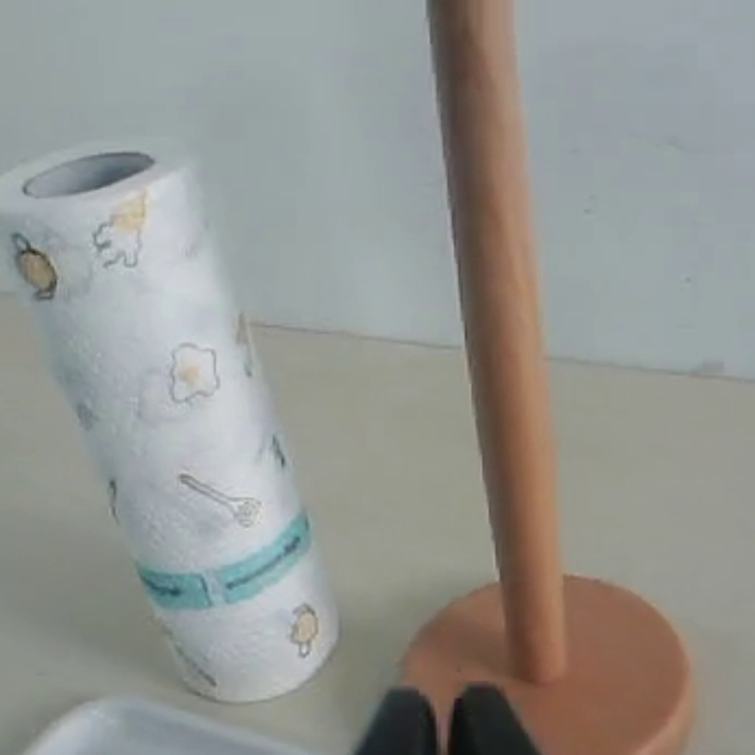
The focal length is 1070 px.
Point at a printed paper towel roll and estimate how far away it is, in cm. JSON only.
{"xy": [101, 228], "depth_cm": 38.2}
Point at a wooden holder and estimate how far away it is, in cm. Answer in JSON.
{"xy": [592, 666], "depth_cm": 45.8}
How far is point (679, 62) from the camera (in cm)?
58.1
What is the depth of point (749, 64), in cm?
56.5
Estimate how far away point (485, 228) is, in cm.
32.2
